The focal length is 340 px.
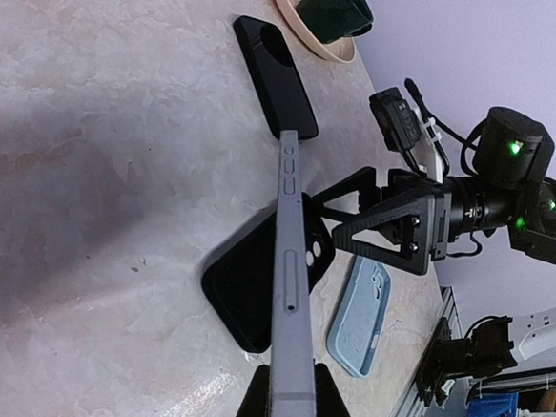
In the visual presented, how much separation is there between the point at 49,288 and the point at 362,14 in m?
0.465

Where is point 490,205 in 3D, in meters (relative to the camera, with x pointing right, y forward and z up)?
(0.201, 0.275, 0.003)

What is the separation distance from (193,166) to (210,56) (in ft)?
0.387

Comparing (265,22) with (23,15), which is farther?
(265,22)

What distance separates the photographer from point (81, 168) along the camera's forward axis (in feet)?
0.584

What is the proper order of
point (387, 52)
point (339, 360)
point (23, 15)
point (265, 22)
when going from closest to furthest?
point (23, 15), point (339, 360), point (265, 22), point (387, 52)

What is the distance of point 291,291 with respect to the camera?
0.071m

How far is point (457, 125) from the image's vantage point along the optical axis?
606mm

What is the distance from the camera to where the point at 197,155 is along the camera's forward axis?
0.251 m

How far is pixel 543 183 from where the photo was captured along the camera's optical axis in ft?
0.853

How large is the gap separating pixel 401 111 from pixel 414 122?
0.016 meters

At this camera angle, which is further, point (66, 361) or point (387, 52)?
point (387, 52)

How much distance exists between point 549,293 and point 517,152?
53.9 cm

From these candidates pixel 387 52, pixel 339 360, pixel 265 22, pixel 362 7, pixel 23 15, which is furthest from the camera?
pixel 387 52

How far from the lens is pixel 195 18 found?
286 millimetres

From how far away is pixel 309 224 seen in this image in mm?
327

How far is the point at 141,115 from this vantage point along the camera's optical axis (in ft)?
0.720

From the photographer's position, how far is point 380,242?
44.6 centimetres

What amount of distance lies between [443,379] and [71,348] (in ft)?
1.830

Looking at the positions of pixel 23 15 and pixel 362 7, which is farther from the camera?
pixel 362 7

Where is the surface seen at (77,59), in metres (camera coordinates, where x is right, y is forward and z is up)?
(-0.137, 0.187, 0.101)

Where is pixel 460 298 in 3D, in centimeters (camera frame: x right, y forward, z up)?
(41.4, 67.3, -20.4)

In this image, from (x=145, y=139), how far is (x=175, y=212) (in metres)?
0.055
